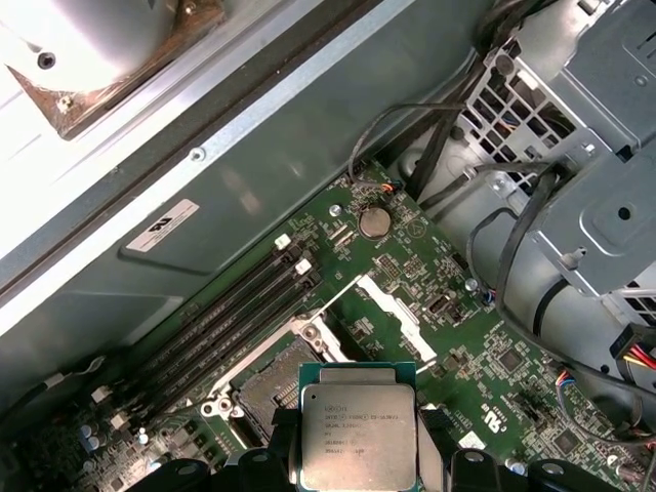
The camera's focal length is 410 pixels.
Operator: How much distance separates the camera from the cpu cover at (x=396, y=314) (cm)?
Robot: Around 26.2cm
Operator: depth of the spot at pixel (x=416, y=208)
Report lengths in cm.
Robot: Around 27.0cm
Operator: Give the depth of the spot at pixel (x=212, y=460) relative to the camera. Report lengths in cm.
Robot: Around 25.5cm
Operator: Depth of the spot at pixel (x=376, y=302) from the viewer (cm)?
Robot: Around 26.3cm
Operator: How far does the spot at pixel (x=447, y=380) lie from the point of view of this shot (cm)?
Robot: Around 25.5cm
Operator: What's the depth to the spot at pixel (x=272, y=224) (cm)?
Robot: Around 26.7cm
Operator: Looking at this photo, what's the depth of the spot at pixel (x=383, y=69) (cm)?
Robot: Around 18.4cm
